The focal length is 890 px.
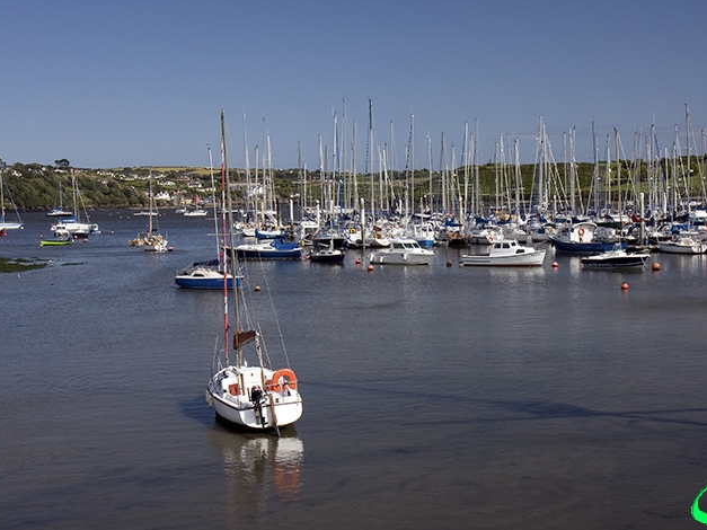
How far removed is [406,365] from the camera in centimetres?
3196

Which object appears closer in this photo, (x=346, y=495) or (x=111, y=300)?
(x=346, y=495)

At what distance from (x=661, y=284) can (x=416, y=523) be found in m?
44.3

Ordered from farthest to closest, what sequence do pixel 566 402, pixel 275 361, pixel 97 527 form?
pixel 275 361
pixel 566 402
pixel 97 527

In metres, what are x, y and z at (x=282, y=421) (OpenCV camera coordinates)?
(-1.80, 3.97, 22.71)

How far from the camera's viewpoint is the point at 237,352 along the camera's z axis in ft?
84.9

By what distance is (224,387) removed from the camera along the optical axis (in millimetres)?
23986

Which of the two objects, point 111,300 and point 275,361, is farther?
point 111,300

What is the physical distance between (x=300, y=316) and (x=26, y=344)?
13.3 metres

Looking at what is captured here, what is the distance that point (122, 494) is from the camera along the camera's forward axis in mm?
19272

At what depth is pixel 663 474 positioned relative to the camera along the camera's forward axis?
771 inches

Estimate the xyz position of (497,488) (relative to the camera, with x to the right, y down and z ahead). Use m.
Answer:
(3.10, 4.81, 19.09)

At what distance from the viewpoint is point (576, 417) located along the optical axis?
24.4 m

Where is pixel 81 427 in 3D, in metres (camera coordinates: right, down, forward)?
(-7.41, 4.44, 24.53)

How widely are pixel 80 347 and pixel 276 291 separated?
2108 cm

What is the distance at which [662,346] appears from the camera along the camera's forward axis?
34.9 meters

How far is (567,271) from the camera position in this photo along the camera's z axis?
66.9 metres

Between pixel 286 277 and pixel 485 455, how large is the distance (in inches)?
1768

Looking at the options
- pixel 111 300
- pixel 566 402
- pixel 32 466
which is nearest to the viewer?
pixel 32 466

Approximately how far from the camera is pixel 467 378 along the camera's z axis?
97.3 ft

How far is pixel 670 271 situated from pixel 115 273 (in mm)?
42806

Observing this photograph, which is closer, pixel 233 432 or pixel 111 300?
pixel 233 432

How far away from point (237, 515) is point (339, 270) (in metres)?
52.8
